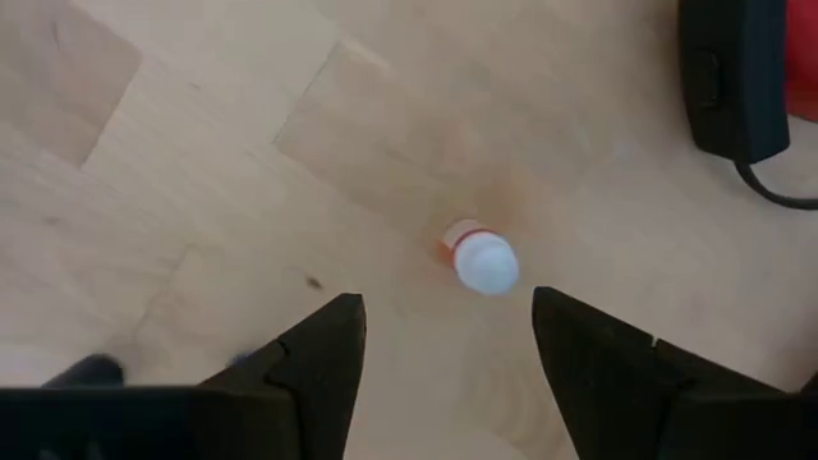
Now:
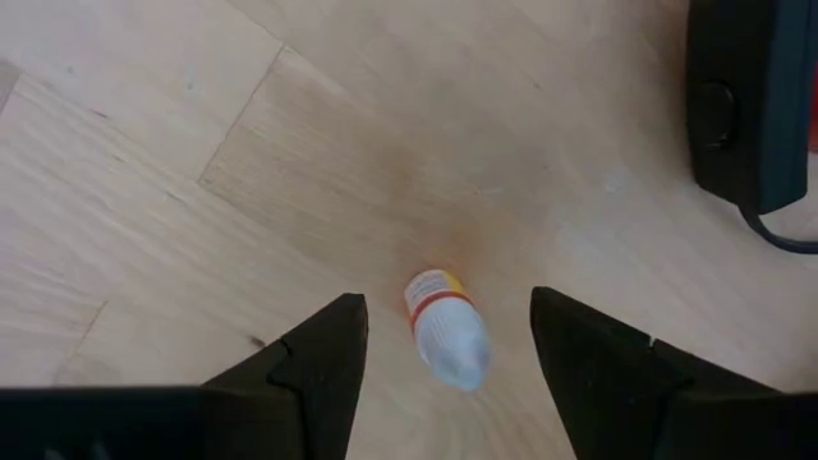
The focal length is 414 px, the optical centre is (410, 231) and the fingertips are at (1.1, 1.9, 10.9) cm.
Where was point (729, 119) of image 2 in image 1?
[715, 81]
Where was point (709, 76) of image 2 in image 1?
[697, 45]
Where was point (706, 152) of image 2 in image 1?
[699, 114]
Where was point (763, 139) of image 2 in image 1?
[746, 92]
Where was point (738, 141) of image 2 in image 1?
[724, 102]
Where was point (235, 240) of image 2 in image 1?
[300, 192]
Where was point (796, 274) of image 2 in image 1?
[796, 230]
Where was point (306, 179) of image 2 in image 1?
[360, 142]
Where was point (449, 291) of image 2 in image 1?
[480, 229]
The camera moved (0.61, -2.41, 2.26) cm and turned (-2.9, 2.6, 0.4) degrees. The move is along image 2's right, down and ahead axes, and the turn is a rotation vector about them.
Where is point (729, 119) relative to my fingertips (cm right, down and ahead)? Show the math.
Same point in image 1: (715, 81)
Lens distortion: small
Without the rotation = (715, 81) rotated by (2.9, -2.6, -0.4) degrees = (691, 60)
Shift in y = 60 - 119 = -59 px
Pixels from centre = 60 - 231 = -171 px
Depth = (focal length * move down - pixels from centre * move ahead) / shift = (414 * (-2.41) - (-171) * 2.26) / (-59) = (-997.74 - (-386.46)) / (-59) = -611.28 / (-59) = 10.4 cm
Right of the camera = (x - centre x) * depth / focal length = (729 - 410) * 10.4 / 414 = 8.0 cm
Down from the camera = (y - centre y) * depth / focal length = (119 - 231) * 10.4 / 414 = -2.8 cm
From the fingertips = (right, down, depth) - fingertips = (8.0, -2.8, 10.4) - (1.1, 1.9, 10.9) = (6.9, -4.7, -0.5) cm
Is that point where the fingertips would close? no
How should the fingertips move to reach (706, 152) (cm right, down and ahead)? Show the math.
Same point in image 1: (699, 114)
Lens distortion: small
Without the rotation = (699, 114) rotated by (2.9, -2.6, -0.4) degrees = (675, 93)
Shift in y = 93 - 152 = -59 px
Pixels from centre = 93 - 231 = -138 px
Depth = (focal length * move down - pixels from centre * move ahead) / shift = (414 * (-2.41) - (-138) * 2.26) / (-59) = (-997.74 - (-311.88)) / (-59) = -685.86 / (-59) = 11.6 cm
Right of the camera = (x - centre x) * depth / focal length = (706 - 410) * 11.6 / 414 = 8.3 cm
Down from the camera = (y - centre y) * depth / focal length = (152 - 231) * 11.6 / 414 = -2.2 cm
From the fingertips = (right, down, depth) - fingertips = (8.3, -2.2, 11.6) - (1.1, 1.9, 10.9) = (7.2, -4.1, 0.7) cm
Is that point where the fingertips would close? no
